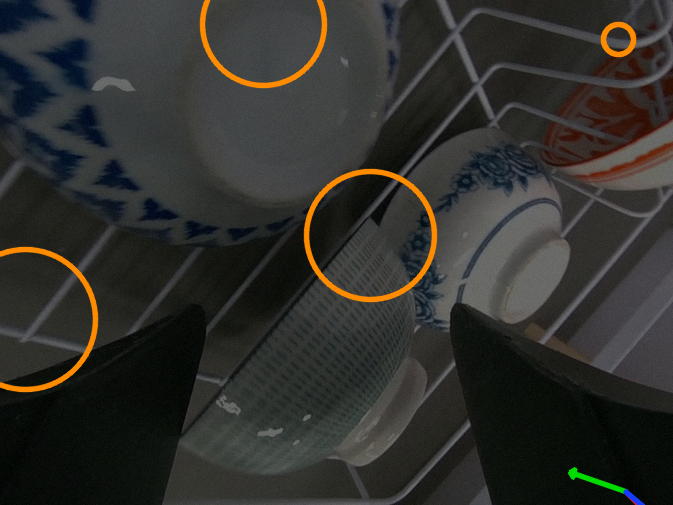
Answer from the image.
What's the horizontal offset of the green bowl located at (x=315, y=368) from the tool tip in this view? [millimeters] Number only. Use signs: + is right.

-3

